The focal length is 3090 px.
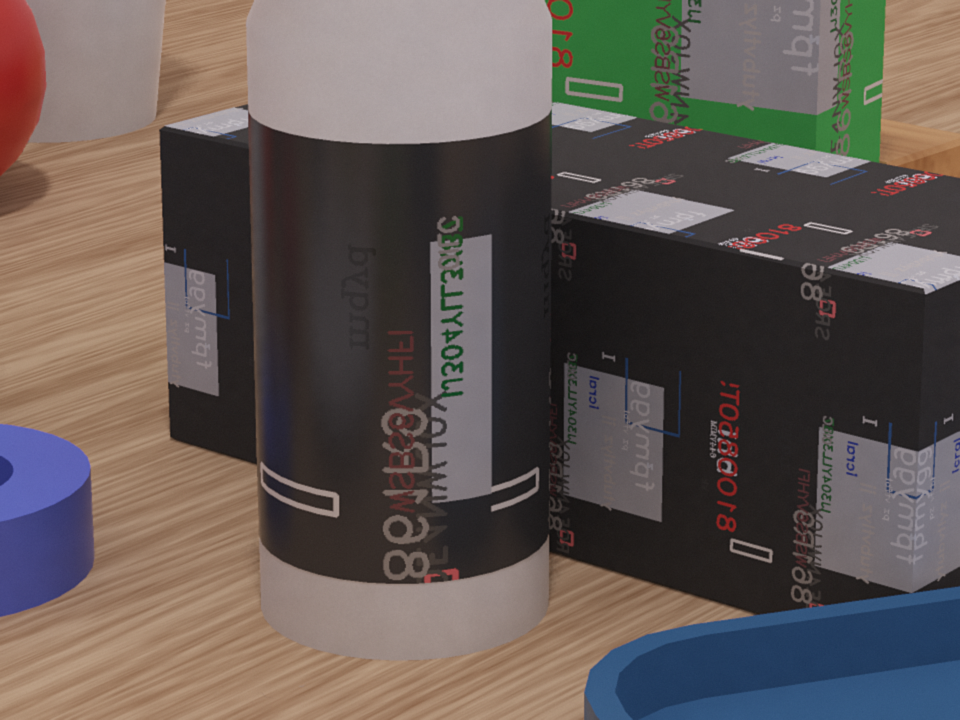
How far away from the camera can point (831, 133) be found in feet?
2.353

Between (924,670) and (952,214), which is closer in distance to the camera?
(924,670)

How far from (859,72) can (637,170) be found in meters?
0.126

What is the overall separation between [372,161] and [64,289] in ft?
0.869

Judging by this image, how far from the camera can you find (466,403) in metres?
0.550

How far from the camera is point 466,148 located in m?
0.535

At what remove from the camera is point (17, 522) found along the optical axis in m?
0.579

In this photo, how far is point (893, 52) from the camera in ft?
3.420

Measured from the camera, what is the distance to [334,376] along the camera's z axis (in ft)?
1.797

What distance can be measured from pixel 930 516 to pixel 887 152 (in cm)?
23.9

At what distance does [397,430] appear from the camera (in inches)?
21.59

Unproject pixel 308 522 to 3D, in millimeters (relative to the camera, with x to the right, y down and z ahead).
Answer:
(-31, 29, 560)

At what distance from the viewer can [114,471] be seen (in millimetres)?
657

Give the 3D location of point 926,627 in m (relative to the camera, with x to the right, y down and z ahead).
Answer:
(0.079, 0.048, 0.550)

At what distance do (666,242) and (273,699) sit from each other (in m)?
0.112

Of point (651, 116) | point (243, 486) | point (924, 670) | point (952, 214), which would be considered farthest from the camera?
point (651, 116)

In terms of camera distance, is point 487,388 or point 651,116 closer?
point 487,388

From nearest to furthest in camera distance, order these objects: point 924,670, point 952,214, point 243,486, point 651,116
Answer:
point 924,670 < point 952,214 < point 243,486 < point 651,116

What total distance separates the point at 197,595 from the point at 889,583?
0.132 meters

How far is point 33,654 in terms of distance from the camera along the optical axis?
56.5cm

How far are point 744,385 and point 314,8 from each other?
0.108 m

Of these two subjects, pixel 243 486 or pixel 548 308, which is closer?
pixel 548 308

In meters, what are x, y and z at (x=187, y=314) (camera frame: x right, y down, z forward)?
(-0.063, -0.010, 0.662)
